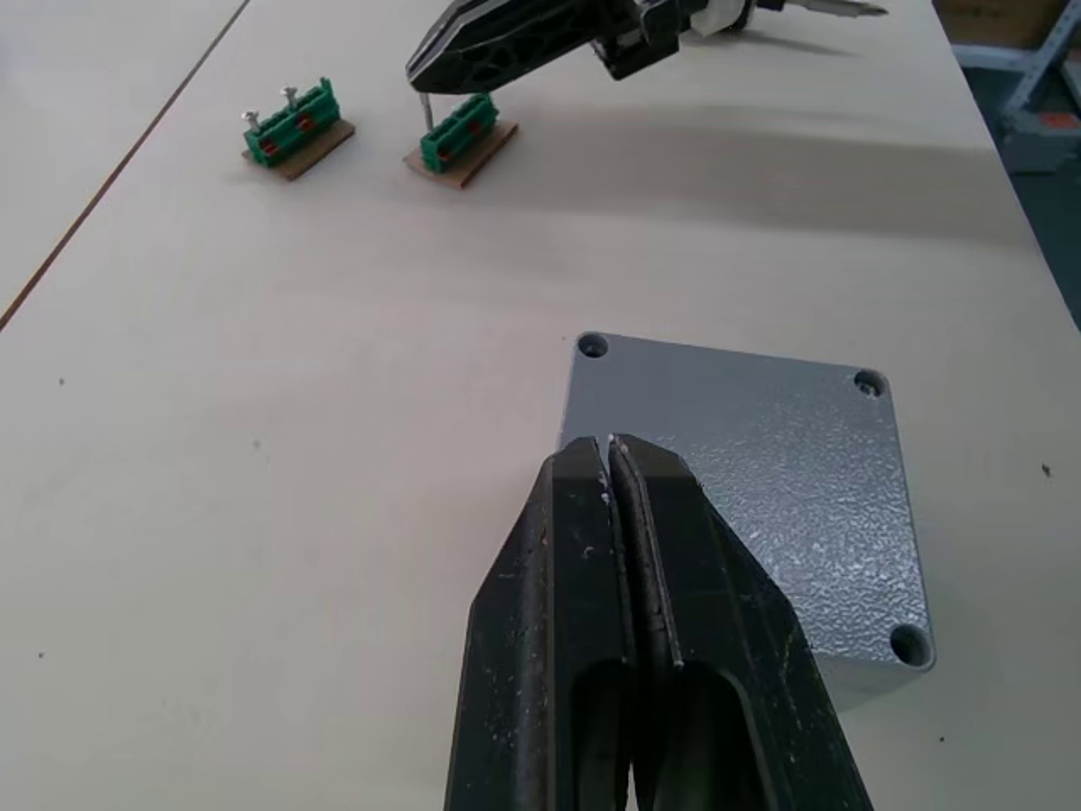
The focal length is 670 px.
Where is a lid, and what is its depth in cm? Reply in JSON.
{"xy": [760, 448], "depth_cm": 14.4}
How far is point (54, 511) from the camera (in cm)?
19.9
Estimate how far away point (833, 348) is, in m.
0.236
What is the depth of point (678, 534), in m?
0.069
